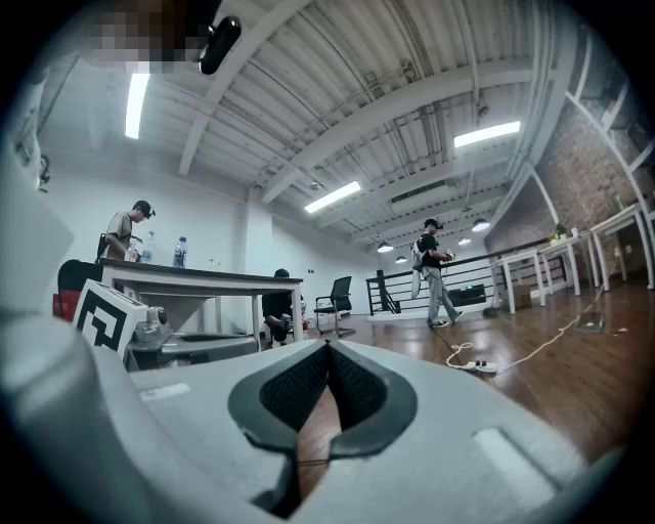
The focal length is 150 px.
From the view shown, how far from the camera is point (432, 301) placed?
1873 millimetres

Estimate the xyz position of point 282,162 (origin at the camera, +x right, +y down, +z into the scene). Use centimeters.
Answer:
(-85.1, -178.6, 239.7)

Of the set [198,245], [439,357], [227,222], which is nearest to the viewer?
[439,357]

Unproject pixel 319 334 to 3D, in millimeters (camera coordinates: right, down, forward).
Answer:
(-188, 1251, 2518)

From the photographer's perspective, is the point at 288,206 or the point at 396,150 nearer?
the point at 396,150

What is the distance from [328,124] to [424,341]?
313.9cm

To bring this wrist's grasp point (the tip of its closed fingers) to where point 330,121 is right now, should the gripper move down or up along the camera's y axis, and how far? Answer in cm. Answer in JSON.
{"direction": "up", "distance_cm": 212.6}

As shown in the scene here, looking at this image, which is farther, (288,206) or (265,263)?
(288,206)

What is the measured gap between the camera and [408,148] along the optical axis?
2275mm

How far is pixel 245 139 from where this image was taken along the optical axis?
1814 mm

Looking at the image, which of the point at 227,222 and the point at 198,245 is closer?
the point at 198,245

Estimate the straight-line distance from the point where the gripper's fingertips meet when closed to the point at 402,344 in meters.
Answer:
1.810

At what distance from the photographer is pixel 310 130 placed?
1.905 metres

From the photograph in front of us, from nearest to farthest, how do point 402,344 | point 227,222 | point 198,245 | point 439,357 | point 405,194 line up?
point 439,357 → point 402,344 → point 198,245 → point 227,222 → point 405,194

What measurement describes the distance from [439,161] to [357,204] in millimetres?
2131

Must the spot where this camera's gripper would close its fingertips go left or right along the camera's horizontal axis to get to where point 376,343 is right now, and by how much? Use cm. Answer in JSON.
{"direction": "right", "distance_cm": 55.5}

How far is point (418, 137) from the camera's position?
2009 mm

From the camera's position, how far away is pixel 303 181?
9.705 ft

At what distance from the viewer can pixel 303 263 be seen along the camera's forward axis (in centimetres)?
378.5

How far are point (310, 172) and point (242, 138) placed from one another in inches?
53.92

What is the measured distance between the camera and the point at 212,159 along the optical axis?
1.960 m

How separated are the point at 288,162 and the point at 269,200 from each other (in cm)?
104.6

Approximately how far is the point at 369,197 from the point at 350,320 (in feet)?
10.335

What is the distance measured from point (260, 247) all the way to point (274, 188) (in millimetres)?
1124

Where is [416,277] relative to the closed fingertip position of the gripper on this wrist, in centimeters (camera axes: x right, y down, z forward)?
(126.2, 17.9, 198.0)

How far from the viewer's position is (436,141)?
6.663ft

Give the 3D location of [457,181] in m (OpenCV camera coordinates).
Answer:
(3.177, -2.012, 2.921)
